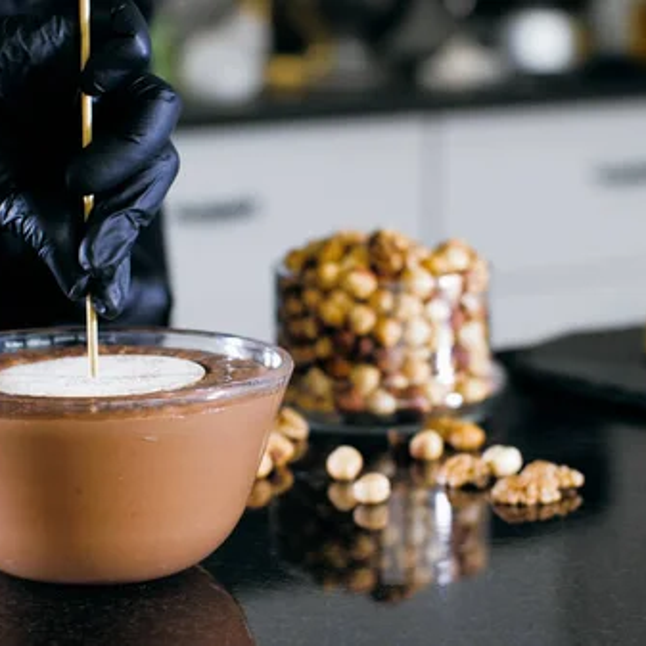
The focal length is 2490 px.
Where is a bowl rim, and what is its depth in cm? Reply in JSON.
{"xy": [96, 401], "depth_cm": 95.7}
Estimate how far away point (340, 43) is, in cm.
297.5
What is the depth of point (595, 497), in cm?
112.2
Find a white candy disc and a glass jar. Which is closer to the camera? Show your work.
White candy disc: at (106, 380), depth ≈ 100.4 cm
Glass jar: at (384, 332), depth ≈ 124.3 cm
Depths: 100.4 < 124.3
Closer to the camera: white candy disc
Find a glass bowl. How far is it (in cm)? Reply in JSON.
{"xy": [94, 455], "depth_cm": 96.5}
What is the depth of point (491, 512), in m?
1.10
